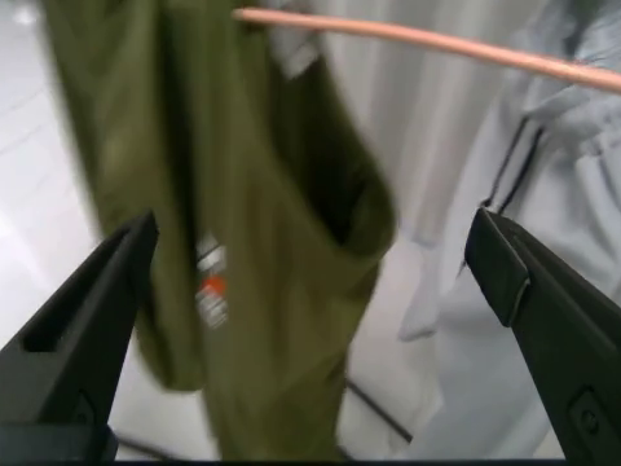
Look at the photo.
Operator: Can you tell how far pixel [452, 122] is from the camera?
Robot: Somewhere near 1.191m.
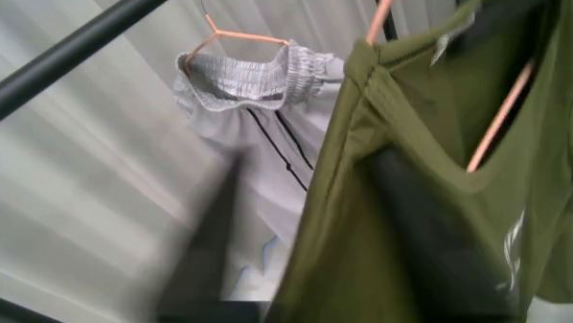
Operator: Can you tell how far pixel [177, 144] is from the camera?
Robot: Somewhere near 1.035m.
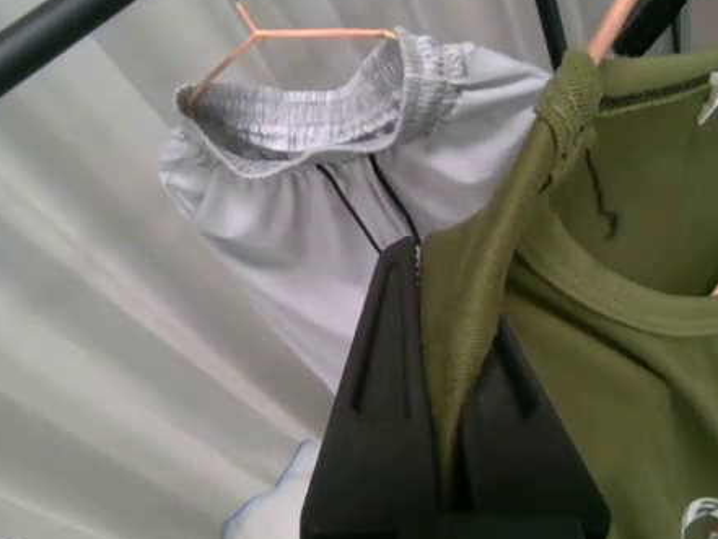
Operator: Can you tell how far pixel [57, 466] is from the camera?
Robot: Somewhere near 1.037m.
